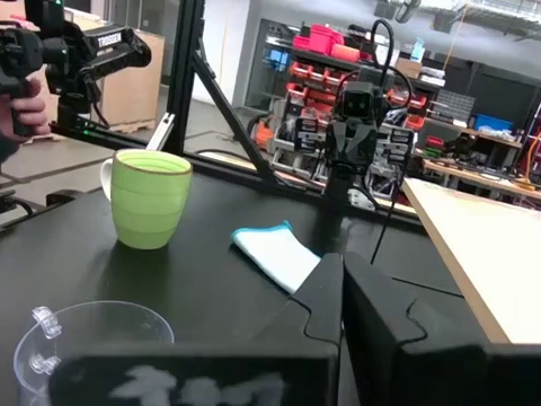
Prompt: Give me the direct distance from point 133,195 to point 195,130.
1: 2.1 metres
2: 4.9 metres
3: 7.5 metres
4: 3.2 metres
Response: 4

Prompt: Depth to point 163,203, please. In metres, please. No need to be exact.
Response: 0.4 metres

Prompt: Depth comparison between point 512,129 and point 120,107: which is farther?
1: point 512,129
2: point 120,107
Response: 2

Prompt: Depth estimate for point 517,161, please.
1: 2.5 metres
2: 4.1 metres
3: 6.7 metres
4: 10.8 metres
Response: 1

Prompt: What distance is point 133,195 from the camera at?
1: 0.9 metres
2: 1.2 metres
3: 0.4 metres
4: 0.6 metres
Response: 3

Prompt: So how far away from us is point 195,130 in this picture?
1: 7.5 metres
2: 3.6 metres
3: 1.7 metres
Response: 2

Prompt: how far away is point 163,203 from point 120,107
1: 1.8 metres
2: 3.3 metres
Response: 2

